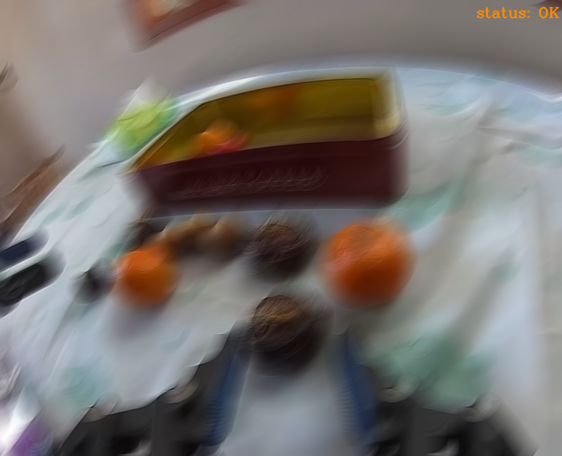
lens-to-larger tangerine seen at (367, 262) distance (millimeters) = 119
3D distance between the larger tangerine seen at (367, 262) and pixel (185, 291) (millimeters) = 116
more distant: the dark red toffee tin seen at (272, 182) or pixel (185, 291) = dark red toffee tin seen at (272, 182)
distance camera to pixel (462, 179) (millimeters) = 178
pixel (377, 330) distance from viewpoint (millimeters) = 122
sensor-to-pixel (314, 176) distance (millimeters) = 188
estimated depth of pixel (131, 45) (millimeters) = 805
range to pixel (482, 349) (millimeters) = 95
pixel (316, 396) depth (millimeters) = 106
